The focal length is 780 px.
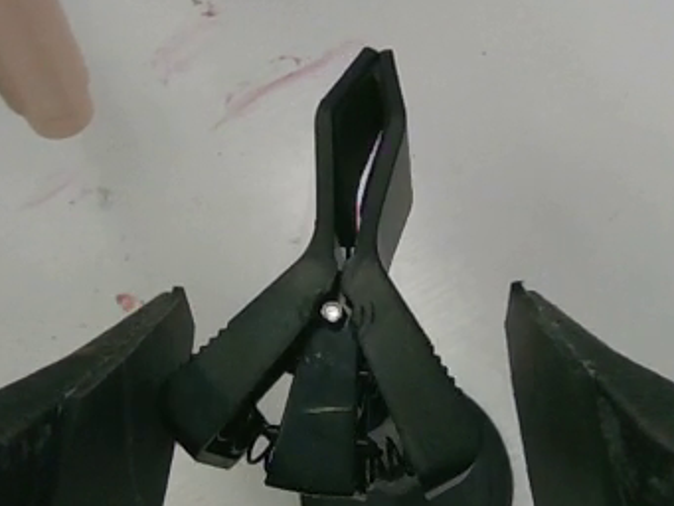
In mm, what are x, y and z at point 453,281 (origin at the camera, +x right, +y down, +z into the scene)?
(67, 16, 446)

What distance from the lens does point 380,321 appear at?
0.440ft

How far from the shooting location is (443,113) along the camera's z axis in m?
0.483

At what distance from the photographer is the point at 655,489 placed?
0.071 m

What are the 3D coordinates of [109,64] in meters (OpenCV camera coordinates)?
(-0.156, -0.130, 0.536)

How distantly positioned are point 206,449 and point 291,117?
39.3cm

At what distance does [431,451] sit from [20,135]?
0.474 metres

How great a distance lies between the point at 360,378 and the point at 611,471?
5.5cm

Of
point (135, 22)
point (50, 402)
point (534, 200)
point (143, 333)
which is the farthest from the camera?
point (135, 22)

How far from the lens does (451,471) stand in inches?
4.85

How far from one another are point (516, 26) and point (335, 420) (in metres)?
0.426

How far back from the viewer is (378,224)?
144mm

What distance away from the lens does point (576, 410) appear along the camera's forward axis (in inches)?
3.91

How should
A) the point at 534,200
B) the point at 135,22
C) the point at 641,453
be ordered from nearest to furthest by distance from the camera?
the point at 641,453 < the point at 534,200 < the point at 135,22

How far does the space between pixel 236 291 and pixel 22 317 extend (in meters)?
0.132

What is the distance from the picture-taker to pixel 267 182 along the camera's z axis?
0.485m

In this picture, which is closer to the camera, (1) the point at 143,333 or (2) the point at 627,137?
(1) the point at 143,333

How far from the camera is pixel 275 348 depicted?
0.131 m

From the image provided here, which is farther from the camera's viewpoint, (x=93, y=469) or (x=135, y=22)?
(x=135, y=22)

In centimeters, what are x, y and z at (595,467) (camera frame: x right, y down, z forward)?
(3.0, 2.5, 9.1)

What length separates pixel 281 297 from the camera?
0.136m

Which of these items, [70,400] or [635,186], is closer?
[70,400]

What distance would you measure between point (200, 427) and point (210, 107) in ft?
1.347
